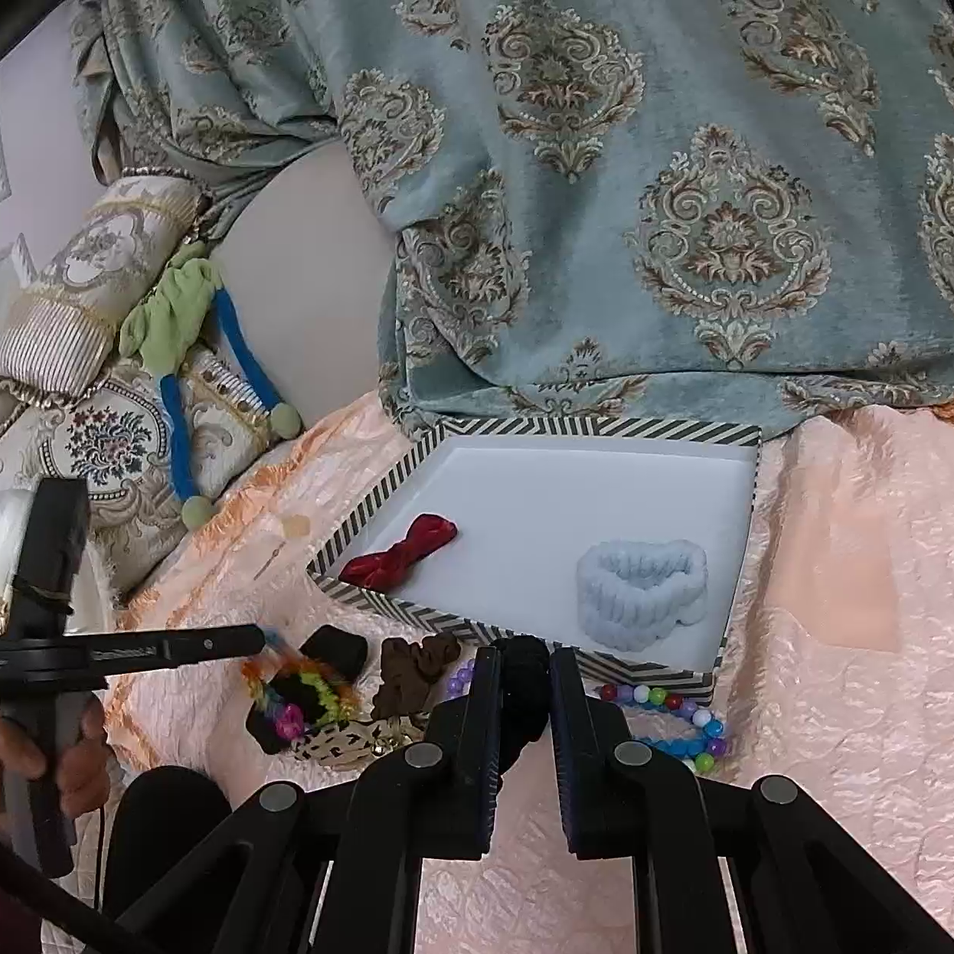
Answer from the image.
- If the striped tray at (597, 664) were picked up and set down at the red bow at (377, 572), which way would it have moved across the image: left or right?
(A) right (B) left
- B
- Is the pale blue scrunchie at (635, 589) less than 4 centimetres in width?
(A) Yes (B) No
- B
- Look at the red bow at (377, 572): is the pale blue scrunchie at (635, 589) to its left or its right in the photo?
(A) right (B) left
- A
- quick depth q: does the striped tray at (597, 664) need to go farther from the cam or closer to the cam to get to the red bow at (377, 572)?
(A) closer (B) farther
- B
- What is the depth of the red bow at (377, 572) relative to the pale blue scrunchie at (635, 589), as seen from the camera: farther or closer?
(A) farther (B) closer
- A
